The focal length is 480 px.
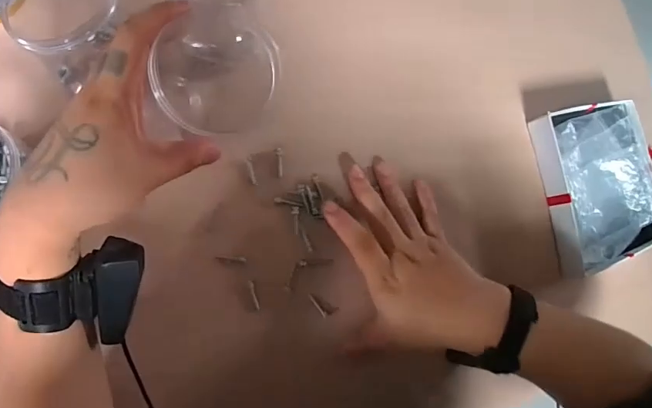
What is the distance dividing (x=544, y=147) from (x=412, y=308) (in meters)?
0.252

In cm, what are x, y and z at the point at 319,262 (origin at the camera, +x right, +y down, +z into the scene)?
(-0.5, 5.1, 42.3)

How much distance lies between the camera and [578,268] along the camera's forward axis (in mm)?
463

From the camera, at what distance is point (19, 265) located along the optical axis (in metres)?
0.230

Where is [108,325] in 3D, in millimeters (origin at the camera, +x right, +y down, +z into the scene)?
(-142, 81, 284)

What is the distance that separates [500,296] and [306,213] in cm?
18.4

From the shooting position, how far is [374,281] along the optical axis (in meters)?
0.401

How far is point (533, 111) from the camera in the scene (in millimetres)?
515

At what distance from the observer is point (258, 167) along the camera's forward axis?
41.7cm

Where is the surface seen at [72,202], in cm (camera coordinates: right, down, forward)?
(-14.2, -0.2, 24.1)

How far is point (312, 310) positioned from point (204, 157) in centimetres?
18.1

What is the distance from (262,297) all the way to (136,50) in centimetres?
23.7

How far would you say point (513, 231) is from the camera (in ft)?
1.588

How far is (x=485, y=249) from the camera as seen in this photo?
0.482 m

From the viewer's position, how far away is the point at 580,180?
50.3 cm

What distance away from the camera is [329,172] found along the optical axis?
0.432 meters
